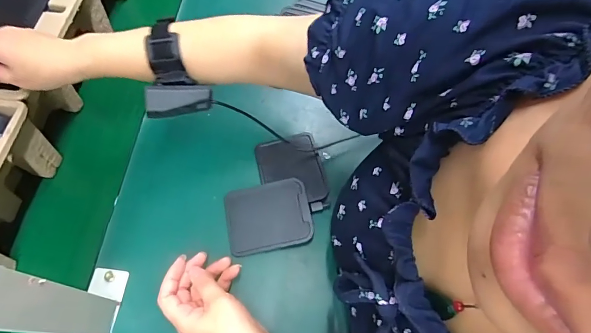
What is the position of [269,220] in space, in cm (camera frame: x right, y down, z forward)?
(-3.2, 6.5, 44.5)

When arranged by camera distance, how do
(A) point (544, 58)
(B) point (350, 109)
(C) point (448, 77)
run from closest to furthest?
(A) point (544, 58)
(C) point (448, 77)
(B) point (350, 109)

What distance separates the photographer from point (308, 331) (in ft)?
1.311

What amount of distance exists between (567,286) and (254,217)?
390 millimetres

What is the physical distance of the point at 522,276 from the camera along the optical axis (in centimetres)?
8.5

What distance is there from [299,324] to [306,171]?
177 millimetres

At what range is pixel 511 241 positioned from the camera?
8.9 centimetres

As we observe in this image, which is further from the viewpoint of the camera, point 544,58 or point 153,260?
point 153,260

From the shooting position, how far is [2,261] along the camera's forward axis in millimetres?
406

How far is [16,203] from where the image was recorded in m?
0.455

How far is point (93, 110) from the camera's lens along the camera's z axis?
1.731ft

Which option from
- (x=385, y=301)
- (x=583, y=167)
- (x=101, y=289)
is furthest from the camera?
(x=101, y=289)

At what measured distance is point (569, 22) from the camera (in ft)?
0.642

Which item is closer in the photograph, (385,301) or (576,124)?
(576,124)

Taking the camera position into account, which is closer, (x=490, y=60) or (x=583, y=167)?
(x=583, y=167)

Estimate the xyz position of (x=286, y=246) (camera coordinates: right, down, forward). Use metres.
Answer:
(-0.011, 0.094, 0.433)

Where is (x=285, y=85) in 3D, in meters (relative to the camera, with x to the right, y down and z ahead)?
(-0.011, -0.091, 0.412)

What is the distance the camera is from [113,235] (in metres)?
0.428

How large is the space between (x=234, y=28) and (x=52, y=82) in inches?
7.85

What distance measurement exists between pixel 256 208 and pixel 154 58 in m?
0.203

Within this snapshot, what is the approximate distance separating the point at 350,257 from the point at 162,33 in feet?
0.966

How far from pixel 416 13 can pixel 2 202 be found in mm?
487

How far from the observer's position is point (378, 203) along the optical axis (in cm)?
28.6
